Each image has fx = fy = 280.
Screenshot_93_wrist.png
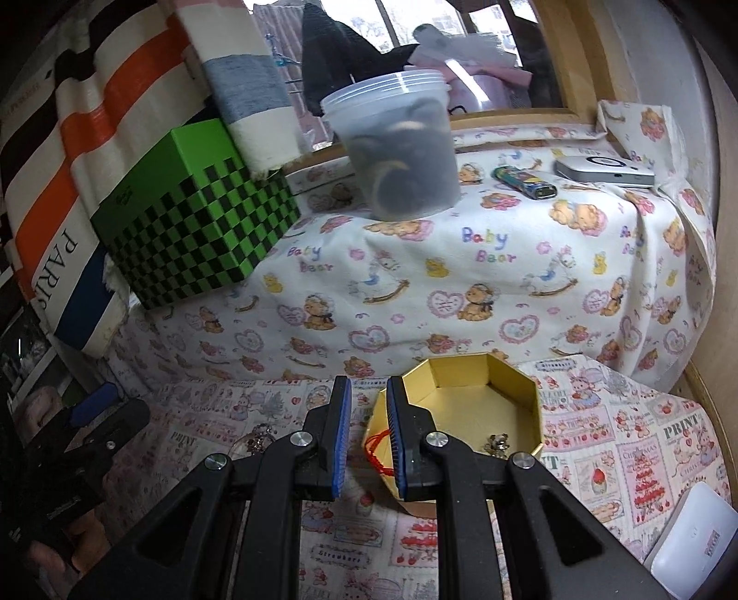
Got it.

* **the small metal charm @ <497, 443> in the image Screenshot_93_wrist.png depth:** 6.8 inches
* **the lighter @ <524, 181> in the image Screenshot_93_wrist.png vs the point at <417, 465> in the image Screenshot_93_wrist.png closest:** the point at <417, 465> in the image Screenshot_93_wrist.png
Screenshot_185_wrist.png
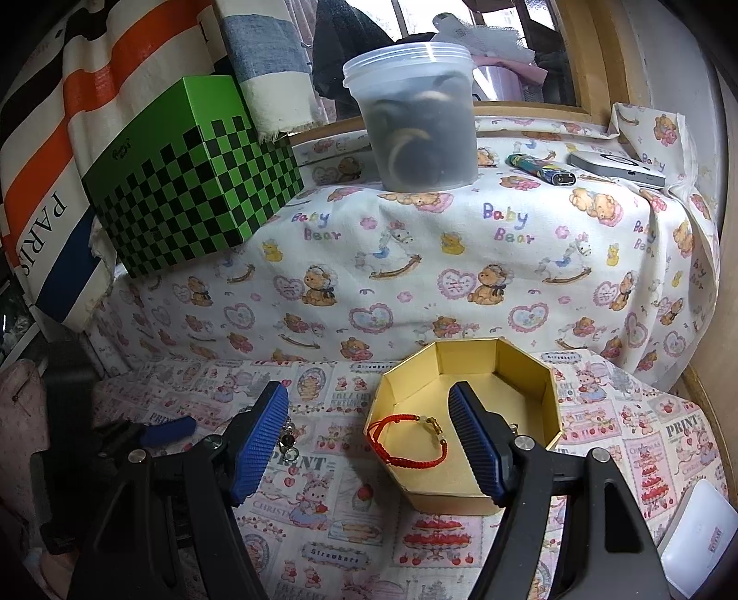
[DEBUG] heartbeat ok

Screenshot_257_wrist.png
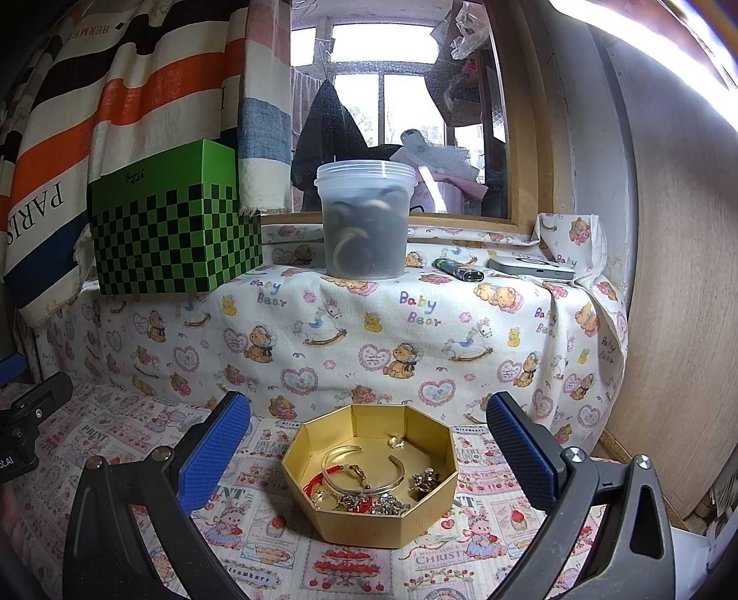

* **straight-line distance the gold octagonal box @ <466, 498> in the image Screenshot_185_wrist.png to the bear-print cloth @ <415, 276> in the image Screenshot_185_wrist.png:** 5.9 inches
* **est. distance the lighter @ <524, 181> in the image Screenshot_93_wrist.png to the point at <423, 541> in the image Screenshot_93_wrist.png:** 10.4 inches
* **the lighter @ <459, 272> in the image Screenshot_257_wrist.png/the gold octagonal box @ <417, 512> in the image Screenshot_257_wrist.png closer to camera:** the gold octagonal box
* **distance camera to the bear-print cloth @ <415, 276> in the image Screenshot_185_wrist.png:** 8.0 inches
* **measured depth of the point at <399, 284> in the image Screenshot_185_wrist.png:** 8.2 inches
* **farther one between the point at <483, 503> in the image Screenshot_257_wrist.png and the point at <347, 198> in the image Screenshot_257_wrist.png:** the point at <347, 198> in the image Screenshot_257_wrist.png
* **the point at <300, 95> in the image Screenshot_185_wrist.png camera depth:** 7.0 inches
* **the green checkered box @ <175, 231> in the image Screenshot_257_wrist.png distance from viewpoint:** 7.6 inches
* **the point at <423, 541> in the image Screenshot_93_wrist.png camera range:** 5.4 inches
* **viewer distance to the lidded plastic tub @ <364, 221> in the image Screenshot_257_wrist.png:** 9.1 inches
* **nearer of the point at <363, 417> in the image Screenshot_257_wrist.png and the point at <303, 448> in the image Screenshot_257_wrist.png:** the point at <303, 448> in the image Screenshot_257_wrist.png
